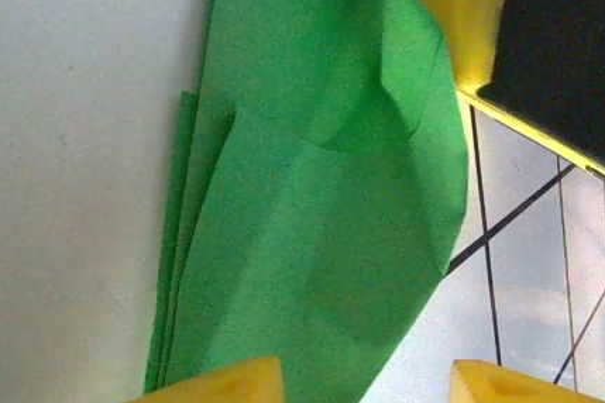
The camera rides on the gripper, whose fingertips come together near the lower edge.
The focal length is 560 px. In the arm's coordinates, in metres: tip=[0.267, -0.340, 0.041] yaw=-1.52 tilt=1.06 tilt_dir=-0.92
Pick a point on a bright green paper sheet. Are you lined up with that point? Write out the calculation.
Bright green paper sheet: at (318, 192)
Going straight down, the gripper lands at: (245, 360)
Gap right in the picture ≈ 0.019 m
Gap up in the picture ≈ 0.033 m
Picture right, in the arm's axes = (cos(yaw), sin(yaw)) = (cos(-1.52), sin(-1.52)) = (0.051, -0.999)
Picture up, in the arm's axes = (-sin(yaw), cos(yaw)) = (0.999, 0.051)
Move = gap right × picture right + gap up × picture up = 0.019 × (0.051, -0.999) + 0.033 × (0.999, 0.051) = (0.034, -0.017) m
New position = tip + move = (0.267, -0.340) + (0.034, -0.017) = (0.301, -0.357) m
Length of the move = √(0.034² + (-0.017)²) = 0.038 m
Lined up (within 0.02 m)? 0.038 ≥ 0.02, so no
